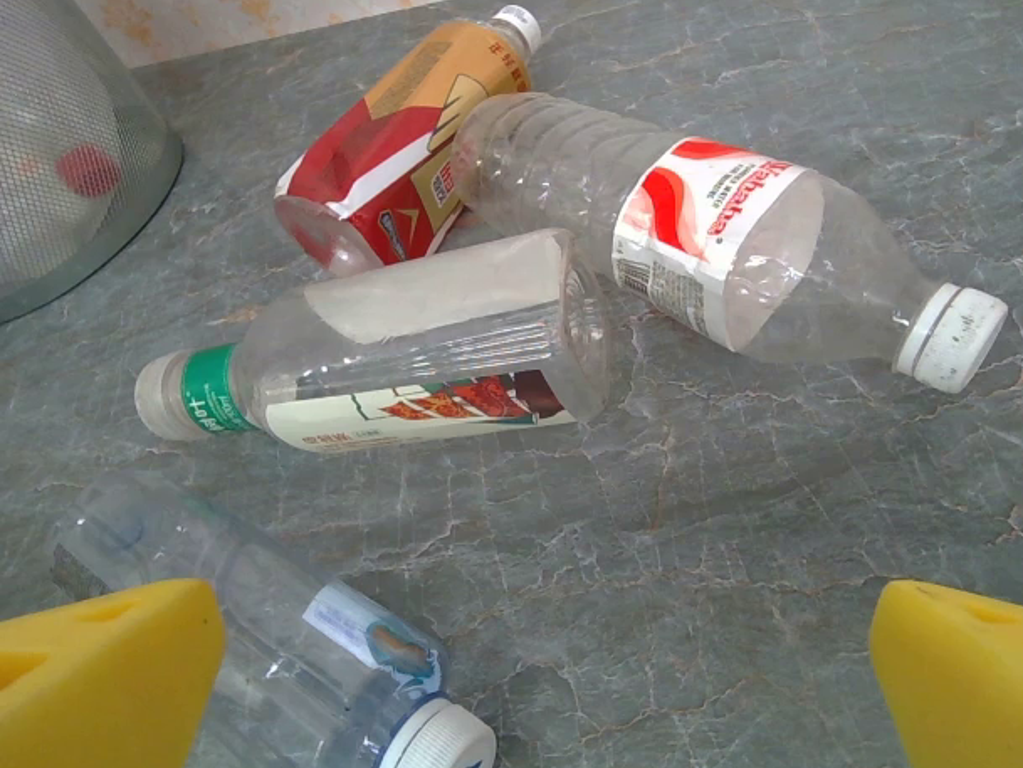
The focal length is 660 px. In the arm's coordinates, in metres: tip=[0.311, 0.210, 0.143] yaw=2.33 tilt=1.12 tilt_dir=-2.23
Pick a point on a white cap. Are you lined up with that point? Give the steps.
White cap: at (949, 340)
Where the gripper would land if lowered straight down: (683, 730)
Error right in the picture ~ 0.095 m
Error up in the picture ~ 0.090 m
Picture right, in the arm's axes = (cos(yaw), sin(yaw)) = (cos(2.33), sin(2.33)) = (-0.688, 0.725)
Picture up, in the arm's axes = (-sin(yaw), cos(yaw)) = (-0.725, -0.688)
Move = error right * picture right + error up * picture up = 0.095 * (-0.688, 0.725) + 0.090 * (-0.725, -0.688) = (-0.131, 0.007) m
New position = tip + move = (0.311, 0.210) + (-0.131, 0.007) = (0.180, 0.217) m
Distance to move = sqrt((-0.131)**2 + 0.007**2) = 0.131 m
Lined up (within 0.02 m)? 0.131 >= 0.02, so no
